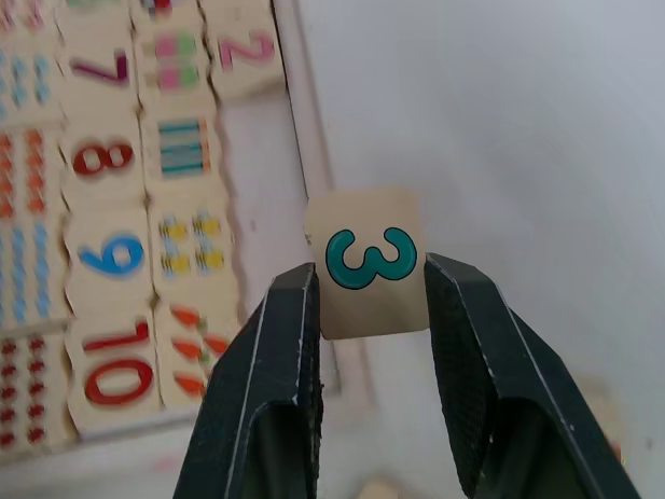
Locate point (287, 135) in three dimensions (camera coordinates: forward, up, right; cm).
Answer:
(15.7, 4.2, -1.7)

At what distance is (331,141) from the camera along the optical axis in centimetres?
16.1

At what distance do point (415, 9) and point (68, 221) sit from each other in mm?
160

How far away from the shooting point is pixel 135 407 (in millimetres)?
132

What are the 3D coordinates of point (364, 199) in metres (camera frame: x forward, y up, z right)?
(0.101, 0.012, 0.008)

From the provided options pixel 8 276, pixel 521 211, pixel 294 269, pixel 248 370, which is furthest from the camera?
pixel 521 211

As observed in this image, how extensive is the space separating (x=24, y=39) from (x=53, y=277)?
0.10 meters

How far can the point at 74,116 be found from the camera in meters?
0.15

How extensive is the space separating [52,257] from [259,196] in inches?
2.85

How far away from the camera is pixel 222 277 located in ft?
0.47

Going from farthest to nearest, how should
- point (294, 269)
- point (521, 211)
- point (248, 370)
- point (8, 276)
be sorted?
point (521, 211) > point (8, 276) > point (294, 269) > point (248, 370)

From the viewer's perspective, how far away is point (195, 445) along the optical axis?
56 millimetres

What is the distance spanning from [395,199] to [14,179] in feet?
0.44

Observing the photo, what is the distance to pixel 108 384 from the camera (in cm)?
13.3

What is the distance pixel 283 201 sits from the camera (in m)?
0.15

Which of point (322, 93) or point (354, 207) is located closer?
point (354, 207)

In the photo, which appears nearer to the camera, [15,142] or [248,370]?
[248,370]

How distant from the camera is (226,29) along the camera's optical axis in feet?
0.54

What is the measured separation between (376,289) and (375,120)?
8.9cm

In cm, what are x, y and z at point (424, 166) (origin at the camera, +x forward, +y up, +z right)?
(16.2, 3.2, 3.5)

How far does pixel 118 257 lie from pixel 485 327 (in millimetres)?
122

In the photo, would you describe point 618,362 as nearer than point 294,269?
No

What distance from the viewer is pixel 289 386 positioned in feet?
0.20
